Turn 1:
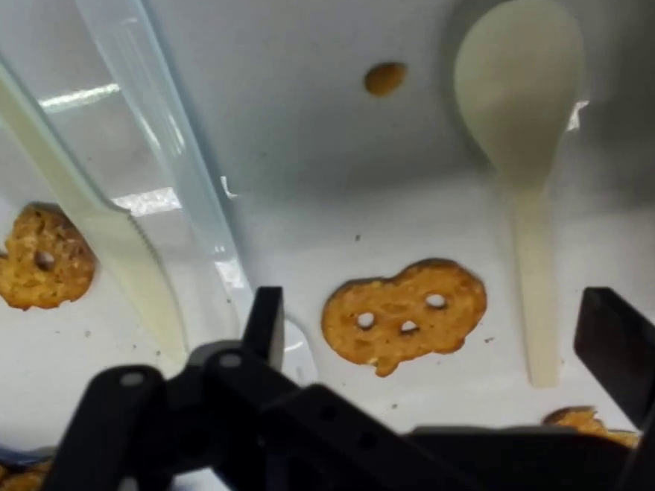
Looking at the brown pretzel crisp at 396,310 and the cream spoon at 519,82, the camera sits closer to the cream spoon.
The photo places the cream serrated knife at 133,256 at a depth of 19 cm.
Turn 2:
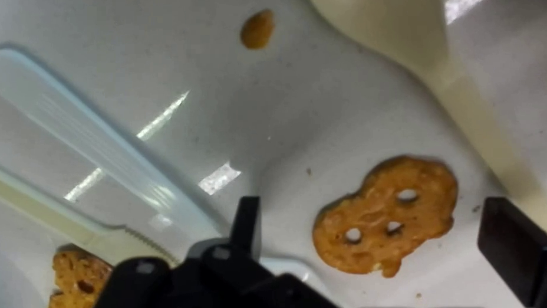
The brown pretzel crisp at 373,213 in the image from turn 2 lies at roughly 17 cm from the camera.
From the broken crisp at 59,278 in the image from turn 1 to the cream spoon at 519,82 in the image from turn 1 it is 16 cm.
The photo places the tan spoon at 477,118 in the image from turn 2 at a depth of 15 cm.
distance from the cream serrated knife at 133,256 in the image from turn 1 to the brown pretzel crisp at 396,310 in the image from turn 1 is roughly 10 cm
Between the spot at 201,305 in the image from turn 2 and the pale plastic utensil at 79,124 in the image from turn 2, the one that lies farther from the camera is the pale plastic utensil at 79,124 in the image from turn 2.
